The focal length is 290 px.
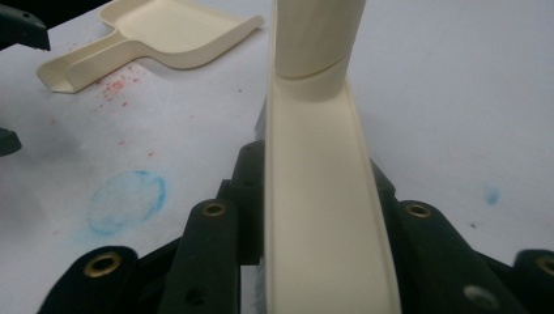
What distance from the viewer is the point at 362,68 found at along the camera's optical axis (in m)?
0.234

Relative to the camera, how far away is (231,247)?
6.0 cm

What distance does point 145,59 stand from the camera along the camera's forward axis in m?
0.276

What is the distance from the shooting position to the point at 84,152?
20.5 centimetres

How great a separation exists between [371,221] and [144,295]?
5.5 cm

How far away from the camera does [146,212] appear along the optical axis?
167mm

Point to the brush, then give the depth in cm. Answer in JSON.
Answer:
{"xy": [319, 196], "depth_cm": 7.6}

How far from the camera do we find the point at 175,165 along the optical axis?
188mm

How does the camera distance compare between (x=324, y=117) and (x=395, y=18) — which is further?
(x=395, y=18)

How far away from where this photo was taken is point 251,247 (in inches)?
2.99

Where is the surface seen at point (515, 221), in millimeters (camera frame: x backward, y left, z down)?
(-143, -122, 33)

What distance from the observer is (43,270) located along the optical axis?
0.498ft

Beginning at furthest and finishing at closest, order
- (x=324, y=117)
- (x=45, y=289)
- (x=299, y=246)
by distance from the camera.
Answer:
(x=45, y=289) → (x=324, y=117) → (x=299, y=246)

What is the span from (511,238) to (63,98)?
0.335 metres

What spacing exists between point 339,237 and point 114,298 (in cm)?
4.8

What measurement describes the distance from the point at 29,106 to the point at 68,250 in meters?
0.164

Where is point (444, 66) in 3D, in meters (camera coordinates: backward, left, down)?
(-0.226, -0.135, -0.073)

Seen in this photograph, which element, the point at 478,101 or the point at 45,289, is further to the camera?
the point at 478,101
